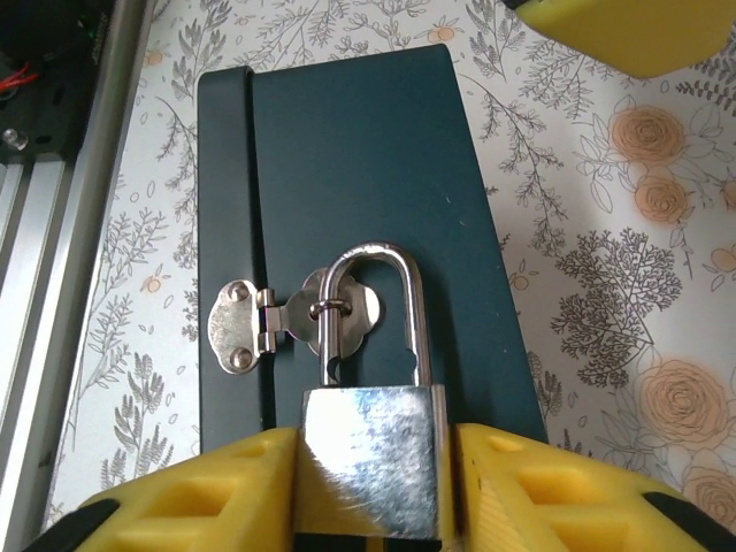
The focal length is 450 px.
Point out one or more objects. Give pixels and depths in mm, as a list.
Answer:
- dark blue tin [346,151]: 125 mm
- aluminium rail [69,230]: 275 mm
- hasp [243,326]: 108 mm
- padlock [370,454]: 81 mm

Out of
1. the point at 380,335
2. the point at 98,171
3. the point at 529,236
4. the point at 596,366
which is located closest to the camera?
the point at 380,335

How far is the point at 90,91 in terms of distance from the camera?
30.5 centimetres

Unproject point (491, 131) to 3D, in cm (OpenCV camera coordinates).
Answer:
(7.1, -8.5, 26.5)

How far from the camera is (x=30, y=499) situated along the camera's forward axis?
227 millimetres

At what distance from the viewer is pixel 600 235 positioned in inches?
9.34

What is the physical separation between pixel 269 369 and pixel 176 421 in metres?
0.153

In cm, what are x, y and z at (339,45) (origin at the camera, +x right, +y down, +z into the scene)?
(-2.1, -15.4, 29.9)

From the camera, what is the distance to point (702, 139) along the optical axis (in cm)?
24.9

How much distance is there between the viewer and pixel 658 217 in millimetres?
237

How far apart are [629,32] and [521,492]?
0.260ft

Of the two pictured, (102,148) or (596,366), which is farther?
(102,148)

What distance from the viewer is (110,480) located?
22.4 cm

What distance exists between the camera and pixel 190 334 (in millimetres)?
244

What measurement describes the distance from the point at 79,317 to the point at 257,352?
21.2 centimetres

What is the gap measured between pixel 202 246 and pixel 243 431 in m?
0.049

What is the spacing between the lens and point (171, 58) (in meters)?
0.313

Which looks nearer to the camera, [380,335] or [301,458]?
[301,458]
